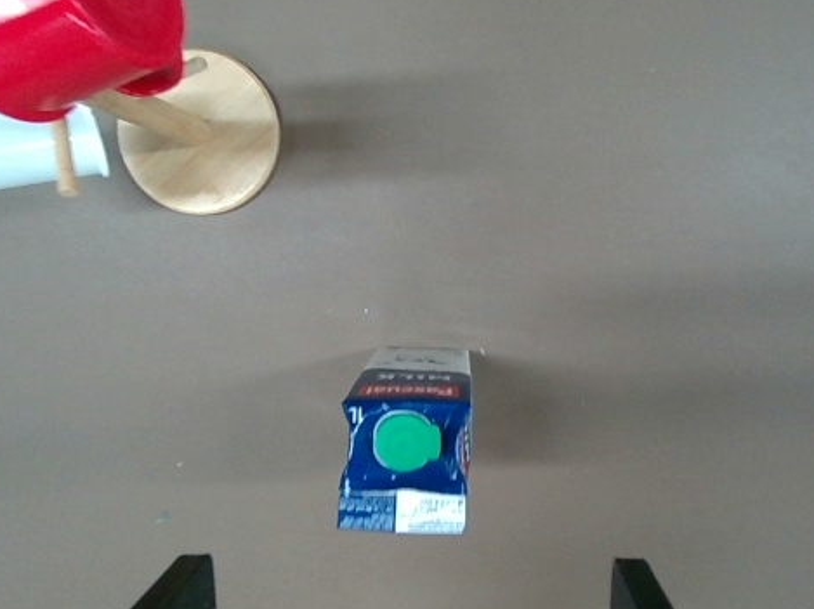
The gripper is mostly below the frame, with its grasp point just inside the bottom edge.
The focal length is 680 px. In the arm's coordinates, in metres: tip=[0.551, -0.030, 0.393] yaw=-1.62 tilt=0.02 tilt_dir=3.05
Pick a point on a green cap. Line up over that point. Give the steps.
Green cap: pixel (405, 439)
Spot straight below the gripper: (437, 414)
Offset right in the picture ≈ -0.017 m
Offset up in the picture ≈ -0.012 m
Picture right, in the arm's axes = (cos(yaw), sin(yaw)) = (cos(-1.62), sin(-1.62)) = (-0.049, -0.999)
Picture up, in the arm's axes = (-sin(yaw), cos(yaw)) = (0.999, -0.049)
Move = offset right × picture right + offset up × picture up = -0.017 × (-0.049, -0.999) + (-0.012) × (0.999, -0.049) = (-0.011, 0.018) m
Target = tip + move = (0.551, -0.030) + (-0.011, 0.018) = (0.540, -0.012) m
Length of the move = √((-0.011)² + 0.018²) = 0.021 m
Already lined up (within 0.02 m)? 0.021 ≥ 0.02, so no
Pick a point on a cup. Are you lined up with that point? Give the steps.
Cup: pixel (11, 153)
Spot straight below the gripper: (437, 414)
Offset right in the picture ≈ -0.231 m
Offset up in the picture ≈ 0.150 m
Picture right, in the arm's axes = (cos(yaw), sin(yaw)) = (cos(-1.62), sin(-1.62)) = (-0.049, -0.999)
Picture up, in the arm's axes = (-sin(yaw), cos(yaw)) = (0.999, -0.049)
Move = offset right × picture right + offset up × picture up = -0.231 × (-0.049, -0.999) + 0.150 × (0.999, -0.049) = (0.161, 0.223) m
Target = tip + move = (0.551, -0.030) + (0.161, 0.223) = (0.712, 0.193) m
Length of the move = √(0.161² + 0.223²) = 0.275 m
Lined up (within 0.02 m)? 0.275 ≥ 0.02, so no
